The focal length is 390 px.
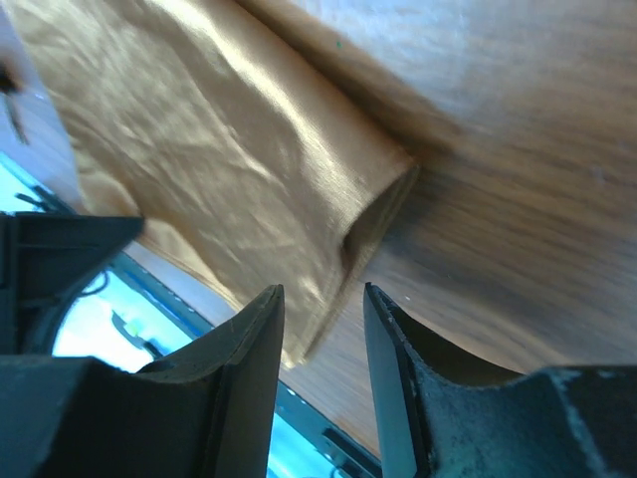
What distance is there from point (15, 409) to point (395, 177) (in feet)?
0.311

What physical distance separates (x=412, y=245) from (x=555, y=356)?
0.197 ft

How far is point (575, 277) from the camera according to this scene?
0.107m

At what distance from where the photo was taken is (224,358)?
79 mm

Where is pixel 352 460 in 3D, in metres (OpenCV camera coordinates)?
(0.025, 0.201, 0.364)

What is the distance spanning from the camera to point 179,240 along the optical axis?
0.289 metres

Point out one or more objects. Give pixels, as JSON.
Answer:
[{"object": "napkin", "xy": [299, 170]}]

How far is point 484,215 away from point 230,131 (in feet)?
0.356

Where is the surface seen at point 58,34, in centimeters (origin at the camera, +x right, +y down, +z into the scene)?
(-14.4, -11.3, 20.7)

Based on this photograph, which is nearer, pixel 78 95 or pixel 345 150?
pixel 345 150

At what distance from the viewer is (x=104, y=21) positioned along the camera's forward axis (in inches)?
6.86

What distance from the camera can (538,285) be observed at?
0.384ft

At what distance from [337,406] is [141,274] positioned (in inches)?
13.07

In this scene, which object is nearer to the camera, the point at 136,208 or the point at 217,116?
the point at 217,116

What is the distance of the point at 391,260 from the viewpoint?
155 mm

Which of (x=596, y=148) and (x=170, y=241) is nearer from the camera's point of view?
(x=596, y=148)

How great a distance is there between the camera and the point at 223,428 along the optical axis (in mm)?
65

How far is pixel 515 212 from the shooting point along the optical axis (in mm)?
107
